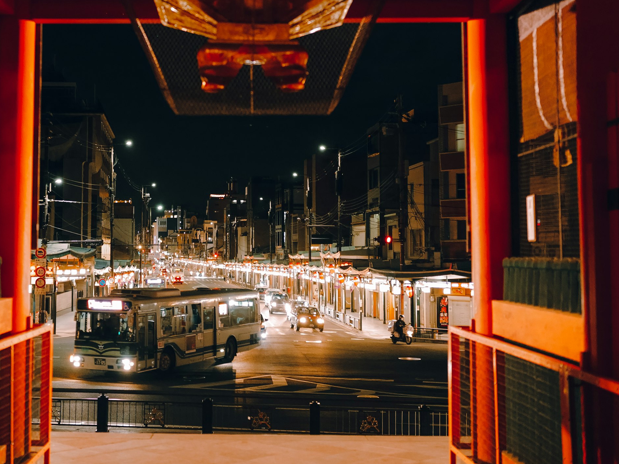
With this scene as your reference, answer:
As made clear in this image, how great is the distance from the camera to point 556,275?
636 centimetres

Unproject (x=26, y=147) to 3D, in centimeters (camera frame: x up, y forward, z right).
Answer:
(93, 772, -312)

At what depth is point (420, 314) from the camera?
39.2 meters

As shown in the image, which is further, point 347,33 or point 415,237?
point 415,237

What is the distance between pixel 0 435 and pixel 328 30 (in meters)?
4.95

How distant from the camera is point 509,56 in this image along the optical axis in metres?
8.10

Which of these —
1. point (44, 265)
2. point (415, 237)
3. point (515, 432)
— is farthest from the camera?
point (415, 237)

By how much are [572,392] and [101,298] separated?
1937 centimetres

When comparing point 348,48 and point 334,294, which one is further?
point 334,294

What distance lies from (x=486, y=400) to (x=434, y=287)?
1027 inches

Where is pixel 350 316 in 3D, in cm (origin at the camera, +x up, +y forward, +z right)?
(-537, 4877, 248)

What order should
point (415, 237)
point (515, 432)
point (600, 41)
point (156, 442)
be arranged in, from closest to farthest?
point (600, 41) → point (515, 432) → point (156, 442) → point (415, 237)

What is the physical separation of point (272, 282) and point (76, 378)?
58.2m

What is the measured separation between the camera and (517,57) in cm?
806

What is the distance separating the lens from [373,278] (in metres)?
36.9

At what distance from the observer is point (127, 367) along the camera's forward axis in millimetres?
22245

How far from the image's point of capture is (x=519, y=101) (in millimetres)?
8058

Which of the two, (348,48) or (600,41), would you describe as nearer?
(600,41)

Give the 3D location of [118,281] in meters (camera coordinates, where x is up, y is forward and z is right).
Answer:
(-3.61, 52.43, -13.96)

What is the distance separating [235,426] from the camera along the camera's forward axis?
626 inches

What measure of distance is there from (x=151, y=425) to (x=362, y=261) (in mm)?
35933

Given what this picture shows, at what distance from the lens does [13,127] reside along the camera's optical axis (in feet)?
24.4

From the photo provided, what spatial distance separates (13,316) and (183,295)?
16.7 m
